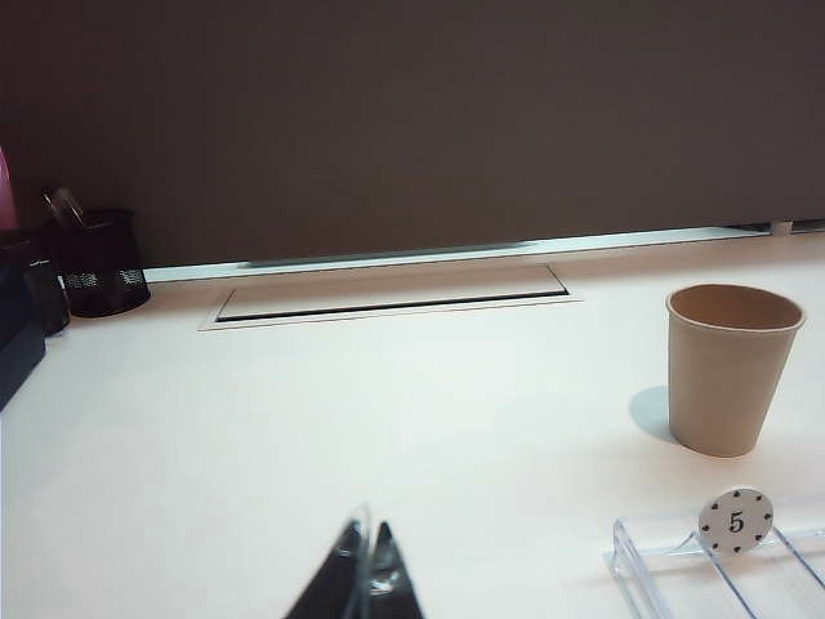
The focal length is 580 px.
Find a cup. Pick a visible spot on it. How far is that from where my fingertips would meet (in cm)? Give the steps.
Where the fingertips would meet: at (366, 545), depth ≈ 9.5 cm
Cup: at (731, 332), depth ≈ 32.1 cm
Forward = object depth − fingertip depth = 32.1 − 9.5 = 22.6 cm
Right of the fingertips ≈ 17.7 cm
Down from the fingertips ≈ -2.6 cm
Distance = √(forward² + right² + down²) = √(22.6² + 17.7² + (-2.6)²) = 28.8 cm
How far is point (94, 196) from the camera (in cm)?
64.9
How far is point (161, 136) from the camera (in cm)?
62.6
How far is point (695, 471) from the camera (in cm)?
35.6
